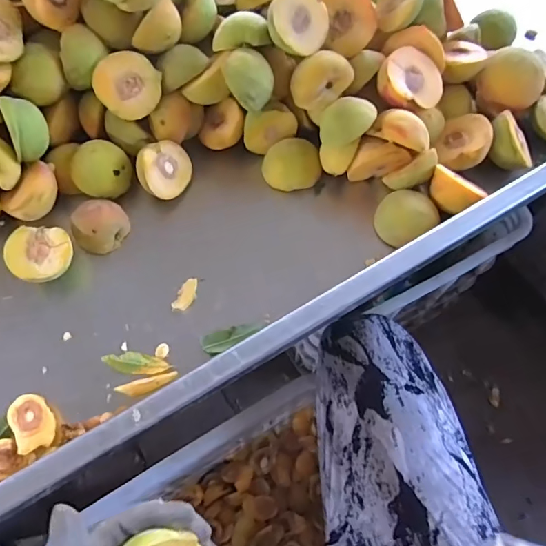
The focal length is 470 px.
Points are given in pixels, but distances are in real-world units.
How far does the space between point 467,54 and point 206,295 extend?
36.9 centimetres

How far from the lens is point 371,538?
1.347 feet

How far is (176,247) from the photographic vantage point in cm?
47.2

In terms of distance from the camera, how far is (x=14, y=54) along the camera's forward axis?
1.374ft

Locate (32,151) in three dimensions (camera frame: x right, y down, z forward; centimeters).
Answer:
(-23.2, -11.7, 45.0)

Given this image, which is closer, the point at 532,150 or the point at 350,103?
the point at 350,103

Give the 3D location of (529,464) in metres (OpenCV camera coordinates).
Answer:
(0.406, 0.302, 0.735)

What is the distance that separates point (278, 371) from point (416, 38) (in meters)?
0.538

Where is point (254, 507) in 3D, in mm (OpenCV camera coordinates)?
(-24, 292, 580)

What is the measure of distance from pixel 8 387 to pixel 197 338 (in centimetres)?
16.9

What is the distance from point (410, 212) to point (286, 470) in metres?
0.368

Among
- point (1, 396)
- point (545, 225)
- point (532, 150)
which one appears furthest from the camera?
point (545, 225)

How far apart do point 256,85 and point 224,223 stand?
0.137 metres

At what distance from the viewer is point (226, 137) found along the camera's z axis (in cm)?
49.4

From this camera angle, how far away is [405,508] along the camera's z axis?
39.9cm

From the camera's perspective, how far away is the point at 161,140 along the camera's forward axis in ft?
1.545

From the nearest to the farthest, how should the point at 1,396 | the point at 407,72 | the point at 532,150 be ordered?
the point at 1,396 → the point at 407,72 → the point at 532,150

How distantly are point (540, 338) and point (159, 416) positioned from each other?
2.522ft

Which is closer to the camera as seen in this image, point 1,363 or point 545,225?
point 1,363

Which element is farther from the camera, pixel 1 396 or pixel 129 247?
pixel 129 247

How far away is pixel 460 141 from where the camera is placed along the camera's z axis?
0.475 metres

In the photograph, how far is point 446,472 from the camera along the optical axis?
0.409m

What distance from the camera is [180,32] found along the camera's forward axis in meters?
0.452
